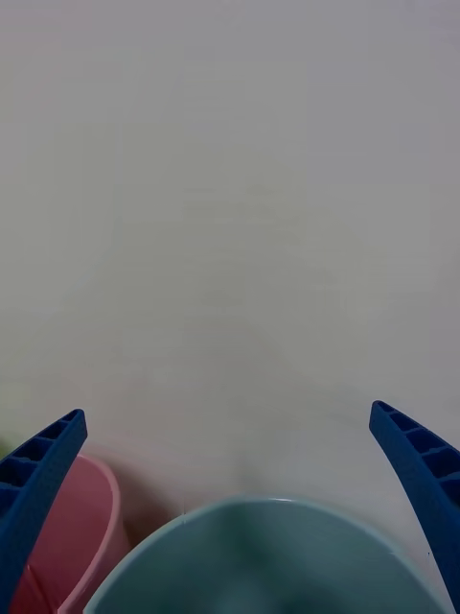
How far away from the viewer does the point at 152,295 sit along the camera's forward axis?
0.743 ft

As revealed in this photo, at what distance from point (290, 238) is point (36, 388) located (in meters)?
0.243

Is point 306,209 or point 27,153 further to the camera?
point 27,153

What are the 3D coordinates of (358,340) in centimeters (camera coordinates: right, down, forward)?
(6.6, 1.5, 18.6)

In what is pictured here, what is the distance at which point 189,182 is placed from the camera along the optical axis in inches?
7.63

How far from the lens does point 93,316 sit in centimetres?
25.2

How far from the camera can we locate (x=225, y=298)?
0.682 feet

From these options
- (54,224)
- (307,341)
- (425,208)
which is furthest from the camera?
(54,224)

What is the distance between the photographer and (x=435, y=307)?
0.168 metres

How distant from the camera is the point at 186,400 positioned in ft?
0.803

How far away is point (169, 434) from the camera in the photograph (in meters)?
0.261

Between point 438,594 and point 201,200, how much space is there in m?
0.204

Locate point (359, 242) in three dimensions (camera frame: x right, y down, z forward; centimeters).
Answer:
(6.1, -3.1, 17.2)

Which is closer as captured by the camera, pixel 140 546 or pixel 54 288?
pixel 140 546

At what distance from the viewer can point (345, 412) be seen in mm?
203

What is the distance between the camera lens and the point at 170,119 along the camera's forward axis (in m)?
0.189

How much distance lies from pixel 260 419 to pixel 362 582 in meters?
0.095

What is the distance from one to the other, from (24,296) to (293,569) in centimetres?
25.1

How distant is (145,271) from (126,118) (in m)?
0.082

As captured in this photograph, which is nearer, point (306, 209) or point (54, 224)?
point (306, 209)

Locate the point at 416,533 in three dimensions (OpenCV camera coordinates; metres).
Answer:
(0.108, 0.127, 0.211)

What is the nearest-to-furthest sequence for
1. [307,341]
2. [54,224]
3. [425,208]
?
[425,208], [307,341], [54,224]

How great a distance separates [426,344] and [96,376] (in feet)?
0.700
